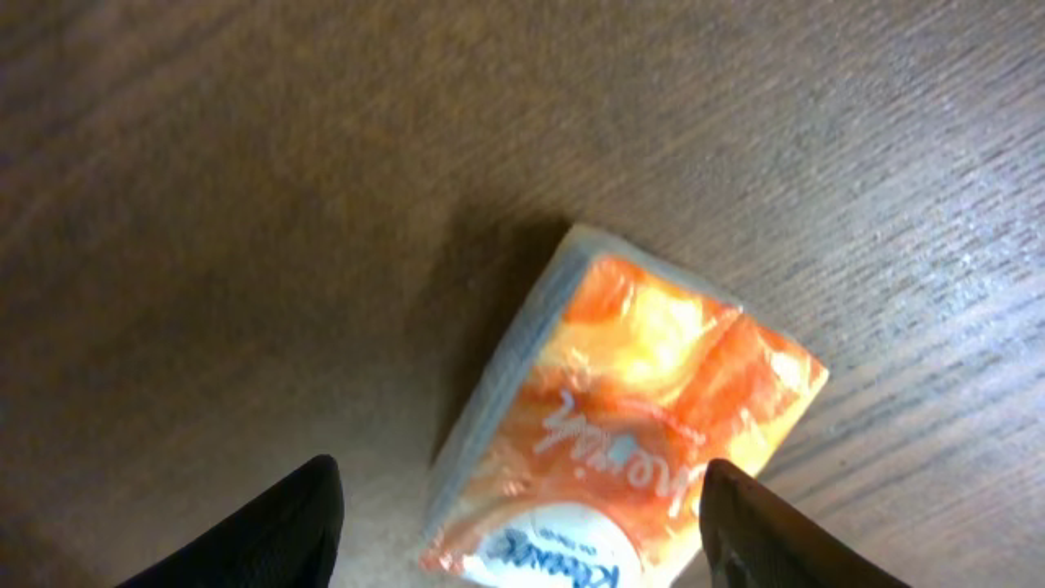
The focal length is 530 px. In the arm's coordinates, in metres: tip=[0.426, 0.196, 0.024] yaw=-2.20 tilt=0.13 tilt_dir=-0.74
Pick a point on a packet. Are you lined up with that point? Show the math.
Packet: pixel (640, 384)
Going straight down, the gripper lands at: (516, 471)
Gap right in the image ≈ 0.021 m
Gap up in the image ≈ 0.018 m
Image right, in the arm's axes = (cos(yaw), sin(yaw)) = (cos(-2.20), sin(-2.20)) = (-0.589, -0.808)
Image up, in the arm's axes = (-sin(yaw), cos(yaw)) = (0.808, -0.589)
Move = gap right × image right + gap up × image up = 0.021 × (-0.589, -0.808) + 0.018 × (0.808, -0.589) = (0.002, -0.028) m
Target = tip + move = (0.426, 0.196) + (0.002, -0.028) = (0.428, 0.168) m
Distance to move = √(0.002² + (-0.028)²) = 0.028 m
Lined up (within 0.02 m)? 0.028 ≥ 0.02, so no
